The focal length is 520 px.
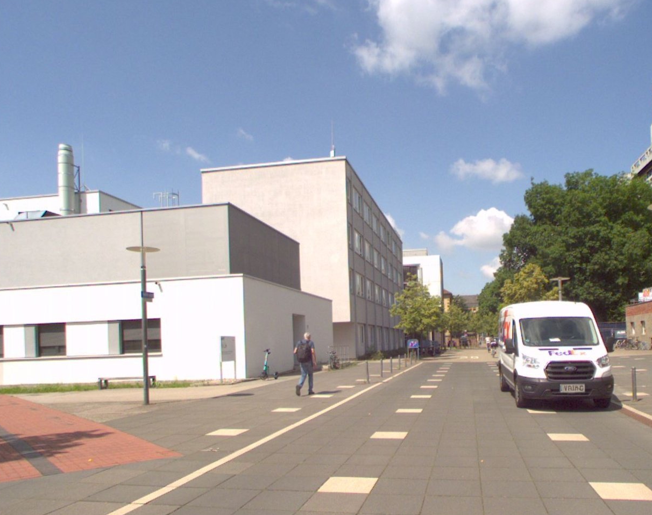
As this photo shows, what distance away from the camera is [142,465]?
645cm

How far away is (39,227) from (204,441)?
24.2 metres

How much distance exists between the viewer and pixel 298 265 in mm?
35273

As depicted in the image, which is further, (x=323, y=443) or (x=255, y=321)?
(x=255, y=321)

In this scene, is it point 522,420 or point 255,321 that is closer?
point 522,420

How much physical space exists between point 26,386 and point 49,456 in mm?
19825

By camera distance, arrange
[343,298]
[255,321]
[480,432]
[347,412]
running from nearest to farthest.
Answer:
[480,432], [347,412], [255,321], [343,298]

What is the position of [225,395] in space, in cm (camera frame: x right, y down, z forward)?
(-280, 394, 1498)

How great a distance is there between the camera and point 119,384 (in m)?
22.9

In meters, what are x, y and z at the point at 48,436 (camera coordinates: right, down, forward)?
(-4.48, 2.92, 8.83)

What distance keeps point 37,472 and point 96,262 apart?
884 inches

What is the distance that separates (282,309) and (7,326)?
12359 mm

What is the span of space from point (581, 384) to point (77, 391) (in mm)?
18352

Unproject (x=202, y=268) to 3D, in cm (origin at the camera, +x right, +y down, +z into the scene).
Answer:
(-564, 65, 2571)

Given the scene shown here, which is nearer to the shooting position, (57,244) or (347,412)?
(347,412)

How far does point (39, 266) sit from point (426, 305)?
2468 centimetres

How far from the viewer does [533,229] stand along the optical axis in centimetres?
6001

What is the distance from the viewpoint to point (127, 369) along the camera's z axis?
23.5 metres

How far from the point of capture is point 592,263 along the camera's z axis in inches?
2090

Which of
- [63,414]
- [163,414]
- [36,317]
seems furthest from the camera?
[36,317]

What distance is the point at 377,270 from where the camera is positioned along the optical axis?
54.6 m

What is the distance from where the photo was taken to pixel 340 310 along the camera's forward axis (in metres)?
41.0

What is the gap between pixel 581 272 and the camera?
2130 inches
